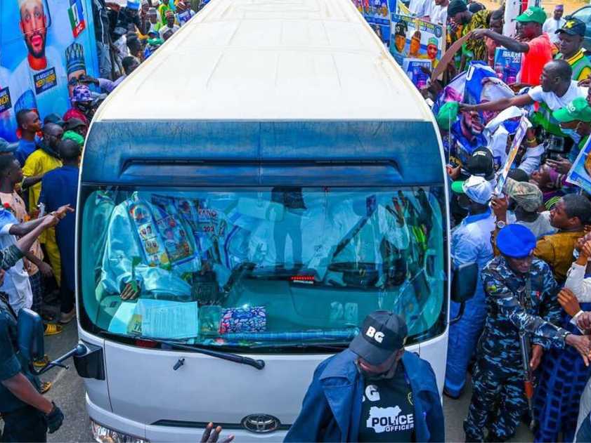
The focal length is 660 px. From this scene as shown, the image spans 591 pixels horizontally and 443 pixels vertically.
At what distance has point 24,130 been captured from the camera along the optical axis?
7318 mm

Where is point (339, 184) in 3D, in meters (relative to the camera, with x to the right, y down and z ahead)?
(0.23, -0.20, 3.54)

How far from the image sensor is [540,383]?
15.8ft

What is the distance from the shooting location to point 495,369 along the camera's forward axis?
4653mm

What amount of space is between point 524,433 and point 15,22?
751 centimetres

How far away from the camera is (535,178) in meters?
6.33

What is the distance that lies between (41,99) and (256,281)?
6.67m

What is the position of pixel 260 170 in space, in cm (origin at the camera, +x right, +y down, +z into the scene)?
(-19, -27, 356)

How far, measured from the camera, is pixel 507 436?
498 centimetres

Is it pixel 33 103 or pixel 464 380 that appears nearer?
pixel 464 380

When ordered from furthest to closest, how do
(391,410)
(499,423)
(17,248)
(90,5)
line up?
(90,5) > (499,423) > (17,248) > (391,410)

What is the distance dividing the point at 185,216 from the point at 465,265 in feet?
5.21

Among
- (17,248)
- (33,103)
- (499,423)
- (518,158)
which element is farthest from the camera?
(33,103)

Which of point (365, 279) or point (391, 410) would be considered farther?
point (365, 279)

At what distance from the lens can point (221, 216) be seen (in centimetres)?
365

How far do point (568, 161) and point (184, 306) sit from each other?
425cm

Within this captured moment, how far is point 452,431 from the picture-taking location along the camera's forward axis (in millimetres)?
5209

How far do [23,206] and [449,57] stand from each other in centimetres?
586

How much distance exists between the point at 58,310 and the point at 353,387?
475 centimetres

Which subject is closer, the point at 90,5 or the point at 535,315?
the point at 535,315

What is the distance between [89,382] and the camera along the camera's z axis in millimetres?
3693

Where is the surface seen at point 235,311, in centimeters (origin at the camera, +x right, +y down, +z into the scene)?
(-33, 49, 359)

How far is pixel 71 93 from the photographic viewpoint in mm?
9696
